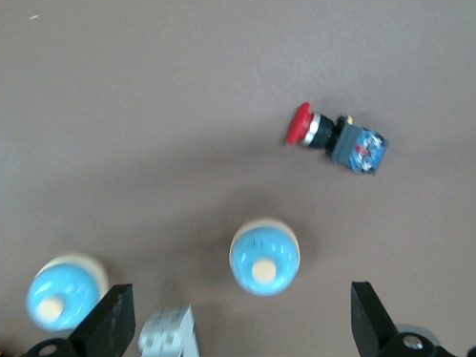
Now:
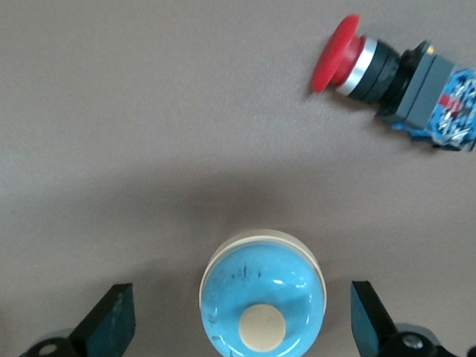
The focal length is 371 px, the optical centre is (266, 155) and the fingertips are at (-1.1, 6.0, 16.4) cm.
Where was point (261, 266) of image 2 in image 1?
[262, 240]
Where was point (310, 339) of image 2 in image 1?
[289, 280]
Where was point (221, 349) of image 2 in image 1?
[243, 284]
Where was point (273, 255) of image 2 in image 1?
[269, 234]
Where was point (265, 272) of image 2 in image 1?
[265, 243]
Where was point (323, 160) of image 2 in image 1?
[295, 179]
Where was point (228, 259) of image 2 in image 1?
[245, 236]
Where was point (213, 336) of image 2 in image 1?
[238, 276]
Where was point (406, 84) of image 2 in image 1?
[337, 139]
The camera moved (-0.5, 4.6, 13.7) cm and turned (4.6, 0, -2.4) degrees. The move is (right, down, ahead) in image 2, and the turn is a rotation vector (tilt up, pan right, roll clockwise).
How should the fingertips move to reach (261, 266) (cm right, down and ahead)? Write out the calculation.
Same point in image 1: (262, 240)
Lens distortion: small
Without the rotation = (262, 240) rotated by (-4.6, 0, 2.4) degrees = (258, 272)
Shift in y = 272 − 266 = 6 px, too small to triangulate
Estimated depth ≈ 16.2 cm
Right of the camera = (x − centre x) × depth ÷ focal length = (261 − 266) × 16.2 ÷ 371 = -0.2 cm
Down from the camera = (y − centre y) × depth ÷ focal length = (266 − 155) × 16.2 ÷ 371 = 4.8 cm
Offset = (right, down, depth) − fingertips = (-0.2, 4.8, 16.2) − (-1.1, 6.0, 16.4) = (0.9, -1.2, -0.2) cm
Between the fingers? maybe
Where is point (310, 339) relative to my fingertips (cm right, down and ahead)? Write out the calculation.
Same point in image 1: (289, 280)
Lens distortion: small
Without the rotation = (289, 280) rotated by (-4.6, 0, 2.4) degrees = (284, 315)
Shift in x = 284 − 310 = -26 px
Pixels from centre = 284 − 266 = 18 px
Depth = (focal length × move right − pixels from centre × move ahead) ÷ shift = (371 × (-0.5) − 18 × 13.7) ÷ (-26) = (-185.5 − 246.6) ÷ (-26) = -432.1 ÷ (-26) = 16.6 cm
Right of the camera = (x − centre x) × depth ÷ focal length = (310 − 266) × 16.6 ÷ 371 = 2.0 cm
Down from the camera = (y − centre y) × depth ÷ focal length = (339 − 155) × 16.6 ÷ 371 = 8.2 cm
Offset = (right, down, depth) − fingertips = (2.0, 8.2, 16.6) − (-1.1, 6.0, 16.4) = (3.1, 2.2, 0.2) cm
Between the fingers? no
